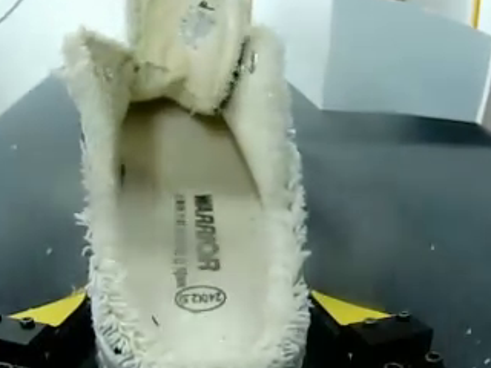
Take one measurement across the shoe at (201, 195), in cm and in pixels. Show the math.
Physical size ~ 7.0 cm
Opposite edges: (85, 209), (301, 183)
Size in pixels = sqrt((301 - 85)**2 + (209 - 183)**2) = 218 px
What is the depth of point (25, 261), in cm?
14.8
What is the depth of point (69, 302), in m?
0.097
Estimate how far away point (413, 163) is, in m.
0.243
